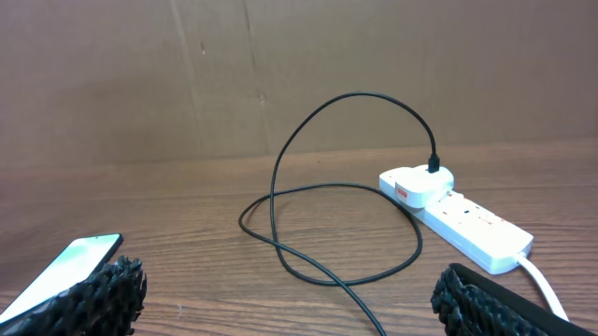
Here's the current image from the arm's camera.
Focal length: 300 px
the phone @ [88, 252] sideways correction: left: 0.284 meters
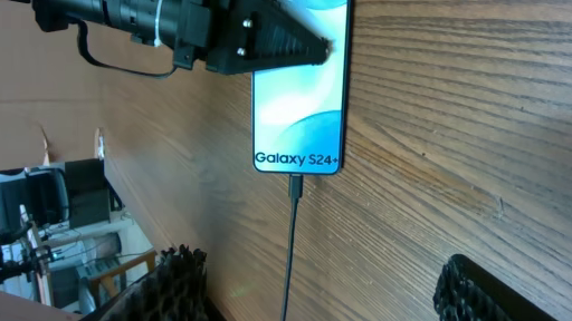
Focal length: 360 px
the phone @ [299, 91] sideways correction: left: 0.026 meters
